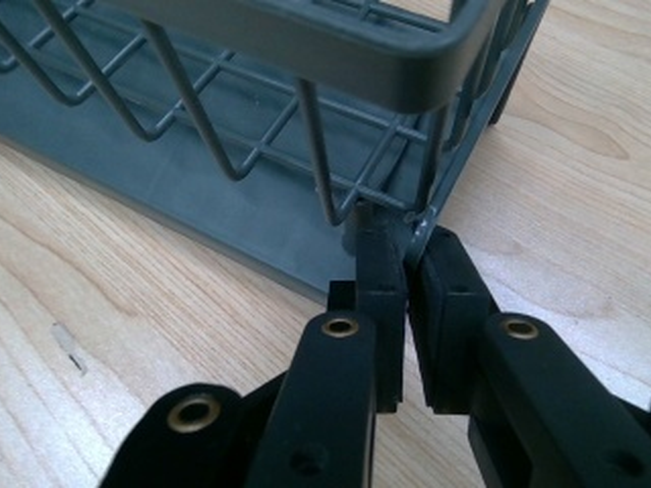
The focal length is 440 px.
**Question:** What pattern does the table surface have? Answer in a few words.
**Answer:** Light wood grain

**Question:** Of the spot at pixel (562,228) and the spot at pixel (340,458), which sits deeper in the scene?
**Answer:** spot at pixel (562,228)

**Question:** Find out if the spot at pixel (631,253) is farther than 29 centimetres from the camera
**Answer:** no

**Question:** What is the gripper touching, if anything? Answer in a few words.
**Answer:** The corner of a grey wire rack

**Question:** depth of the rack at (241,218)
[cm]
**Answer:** 13.4

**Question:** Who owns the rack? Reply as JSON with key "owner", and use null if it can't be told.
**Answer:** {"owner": null}

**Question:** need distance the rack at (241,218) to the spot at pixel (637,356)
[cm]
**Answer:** 12.6

